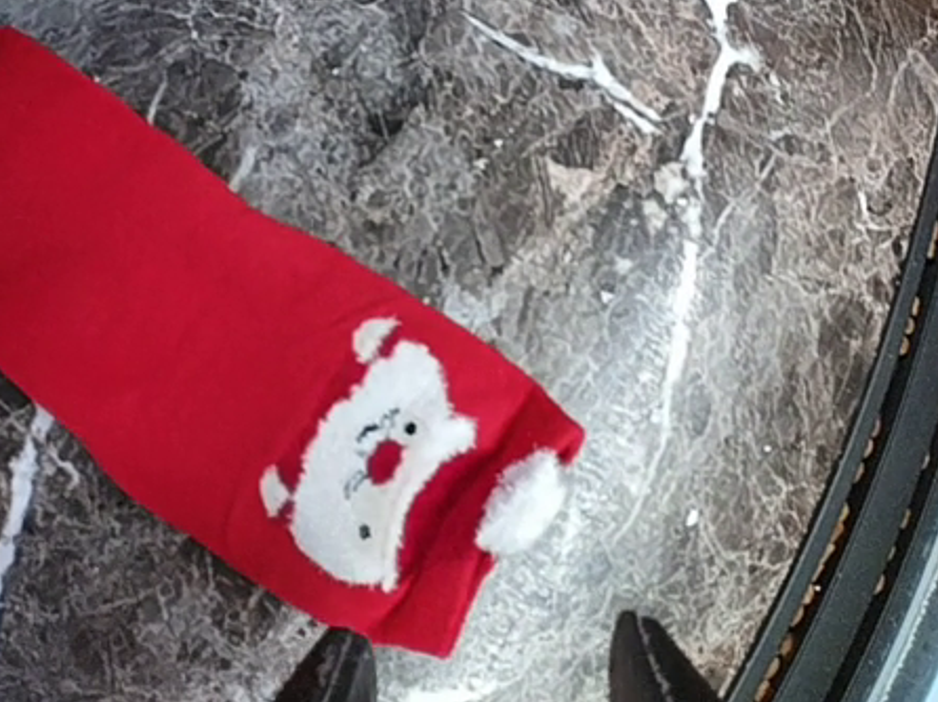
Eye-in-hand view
Operator: As the camera sees it, on which side, right or left, is the white pompom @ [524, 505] free to be touched without a sideways swipe also catching the red nose?
Robot: right
Operator: To slide the red fabric @ [184, 331] to the horizontal centre of the photo, which way should it move, left or right?
Robot: right
Operator: If an opening were sized for the red fabric @ [184, 331] but the white pompom needed to pass through, would it be too narrow or too wide?
Robot: too wide
Operator: Would you advise leaving a bigger empty area for the white pompom than for the red fabric @ [184, 331] on a desk?
Robot: no
Operator: Exchanging the red nose with the white pompom, does the white pompom travel toward the image's left or right side?
Robot: left
